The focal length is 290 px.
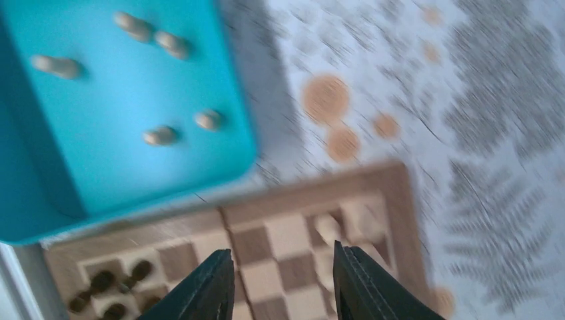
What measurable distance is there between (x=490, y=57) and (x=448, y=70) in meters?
0.035

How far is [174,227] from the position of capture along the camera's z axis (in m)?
0.218

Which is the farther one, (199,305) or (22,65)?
(22,65)

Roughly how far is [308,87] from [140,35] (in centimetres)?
13.1

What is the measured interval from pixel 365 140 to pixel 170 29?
0.177 metres

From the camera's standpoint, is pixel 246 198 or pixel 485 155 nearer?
pixel 246 198

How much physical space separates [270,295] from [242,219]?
67 mm

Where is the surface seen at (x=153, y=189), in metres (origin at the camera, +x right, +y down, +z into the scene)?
(-0.108, 0.022, 0.237)

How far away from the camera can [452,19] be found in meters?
0.224

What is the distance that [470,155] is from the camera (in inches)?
9.48

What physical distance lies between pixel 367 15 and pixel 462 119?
115 mm

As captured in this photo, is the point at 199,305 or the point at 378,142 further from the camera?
the point at 378,142

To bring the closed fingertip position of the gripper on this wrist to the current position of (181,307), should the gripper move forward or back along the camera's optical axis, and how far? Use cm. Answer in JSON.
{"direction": "back", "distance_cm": 3.7}

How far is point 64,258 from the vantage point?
222 millimetres

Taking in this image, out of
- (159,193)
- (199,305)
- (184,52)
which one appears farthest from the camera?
(159,193)

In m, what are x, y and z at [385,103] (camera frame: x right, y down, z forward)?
(0.083, -0.048, 0.233)

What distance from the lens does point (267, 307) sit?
0.229 meters

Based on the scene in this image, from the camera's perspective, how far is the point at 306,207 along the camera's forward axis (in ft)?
0.716

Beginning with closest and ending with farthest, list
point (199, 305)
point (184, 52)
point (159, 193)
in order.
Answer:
1. point (199, 305)
2. point (184, 52)
3. point (159, 193)

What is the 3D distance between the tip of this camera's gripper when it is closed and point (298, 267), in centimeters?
13.9

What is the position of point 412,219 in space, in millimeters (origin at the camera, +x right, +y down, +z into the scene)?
(101, 44, 222)

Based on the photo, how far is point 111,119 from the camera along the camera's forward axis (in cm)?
22.8

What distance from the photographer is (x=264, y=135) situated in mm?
234

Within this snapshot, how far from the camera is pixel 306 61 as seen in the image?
8.92 inches

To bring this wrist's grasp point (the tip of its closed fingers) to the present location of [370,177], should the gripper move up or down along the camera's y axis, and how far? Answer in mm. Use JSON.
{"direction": "up", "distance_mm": 23}

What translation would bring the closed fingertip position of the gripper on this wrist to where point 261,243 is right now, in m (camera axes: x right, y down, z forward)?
(-0.019, 0.028, 0.126)

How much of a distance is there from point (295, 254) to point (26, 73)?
253 mm
